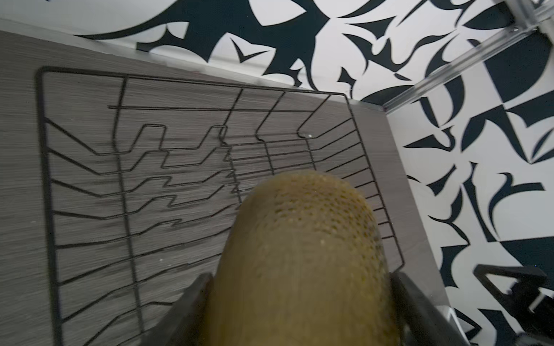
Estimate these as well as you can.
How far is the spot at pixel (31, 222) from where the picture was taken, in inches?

Roughly 11.6 in.

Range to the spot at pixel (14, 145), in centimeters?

Roughly 30.3 cm.

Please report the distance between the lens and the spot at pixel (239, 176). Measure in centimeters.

Roughly 43.7 cm.

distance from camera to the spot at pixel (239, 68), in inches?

Roughly 20.5 in.

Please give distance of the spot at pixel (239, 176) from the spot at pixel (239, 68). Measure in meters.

Roughly 0.235 m.

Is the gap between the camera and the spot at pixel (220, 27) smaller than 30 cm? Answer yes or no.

No.

